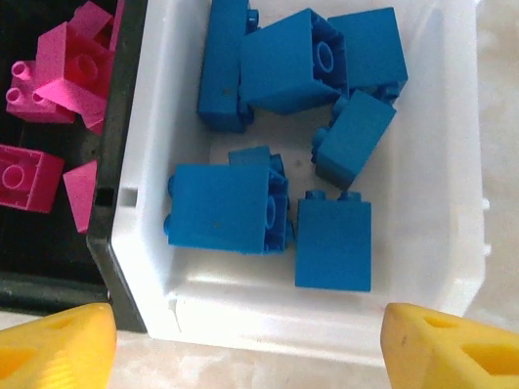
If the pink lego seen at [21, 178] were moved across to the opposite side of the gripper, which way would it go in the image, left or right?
Right.
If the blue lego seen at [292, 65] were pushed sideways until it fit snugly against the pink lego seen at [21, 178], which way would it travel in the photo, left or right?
Left.
